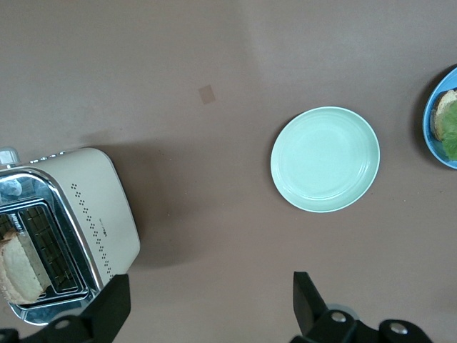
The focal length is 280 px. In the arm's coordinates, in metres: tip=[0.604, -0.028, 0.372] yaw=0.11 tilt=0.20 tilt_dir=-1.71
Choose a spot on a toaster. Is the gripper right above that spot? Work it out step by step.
Toaster: at (64, 200)
Spot straight below the gripper: (234, 151)
Error right in the picture ≈ -0.227 m
Error up in the picture ≈ -0.028 m
Picture right, in the arm's axes = (cos(yaw), sin(yaw)) = (cos(0.11), sin(0.11)) = (0.994, 0.110)
Picture up, in the arm's axes = (-sin(yaw), cos(yaw)) = (-0.110, 0.994)
Move = error right × picture right + error up × picture up = -0.227 × (0.994, 0.110) + (-0.028) × (-0.110, 0.994) = (-0.223, -0.053) m
Goal = tip + move = (0.604, -0.028) + (-0.223, -0.053) = (0.381, -0.081) m
Distance to move = √((-0.223)² + (-0.053)²) = 0.229 m
Lined up (within 0.02 m)? 0.229 ≥ 0.02, so no
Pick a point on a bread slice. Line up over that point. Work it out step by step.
Bread slice: at (24, 279)
Spot straight below the gripper: (234, 151)
Error right in the picture ≈ -0.286 m
Error up in the picture ≈ -0.133 m
Picture right, in the arm's axes = (cos(yaw), sin(yaw)) = (cos(0.11), sin(0.11)) = (0.994, 0.110)
Picture up, in the arm's axes = (-sin(yaw), cos(yaw)) = (-0.110, 0.994)
Move = error right × picture right + error up × picture up = -0.286 × (0.994, 0.110) + (-0.133) × (-0.110, 0.994) = (-0.270, -0.164) m
Goal = tip + move = (0.604, -0.028) + (-0.270, -0.164) = (0.334, -0.192) m
Distance to move = √((-0.270)² + (-0.164)²) = 0.316 m
Lined up before moving (within 0.02 m)? 0.316 ≥ 0.02, so no
